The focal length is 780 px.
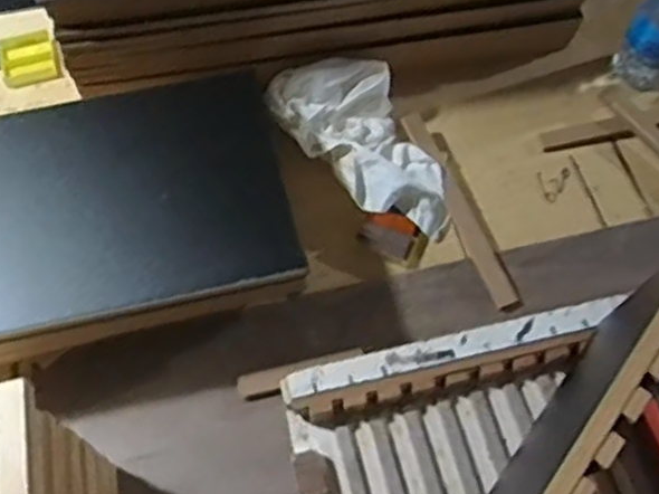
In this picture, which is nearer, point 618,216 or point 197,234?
point 197,234

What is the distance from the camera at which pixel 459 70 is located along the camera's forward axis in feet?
3.251

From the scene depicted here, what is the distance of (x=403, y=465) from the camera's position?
70.6 cm

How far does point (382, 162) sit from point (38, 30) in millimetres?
471

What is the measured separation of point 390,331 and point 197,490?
9.26 inches

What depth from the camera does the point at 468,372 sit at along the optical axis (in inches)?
28.33

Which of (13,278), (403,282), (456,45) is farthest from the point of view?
(456,45)

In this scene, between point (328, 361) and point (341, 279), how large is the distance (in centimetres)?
11.0

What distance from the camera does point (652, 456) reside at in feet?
2.312

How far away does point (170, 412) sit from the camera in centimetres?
74.4

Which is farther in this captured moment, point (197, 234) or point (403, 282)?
point (403, 282)

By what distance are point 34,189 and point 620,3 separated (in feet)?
2.442

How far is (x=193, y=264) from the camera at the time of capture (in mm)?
700

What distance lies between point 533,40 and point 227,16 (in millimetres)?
372

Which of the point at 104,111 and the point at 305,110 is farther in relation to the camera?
the point at 305,110

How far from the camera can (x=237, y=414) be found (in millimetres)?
737

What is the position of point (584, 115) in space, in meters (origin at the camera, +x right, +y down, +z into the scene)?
(0.291, -0.151, 0.897)

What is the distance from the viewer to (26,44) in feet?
3.063

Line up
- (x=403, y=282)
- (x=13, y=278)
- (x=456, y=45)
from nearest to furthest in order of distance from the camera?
(x=13, y=278) < (x=403, y=282) < (x=456, y=45)

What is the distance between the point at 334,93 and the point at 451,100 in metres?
0.143

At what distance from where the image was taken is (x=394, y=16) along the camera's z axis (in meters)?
0.886

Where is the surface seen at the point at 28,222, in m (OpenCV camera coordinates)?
(-0.275, -0.022, 0.698)

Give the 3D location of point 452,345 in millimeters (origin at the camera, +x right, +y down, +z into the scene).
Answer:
(112, 89, 720)
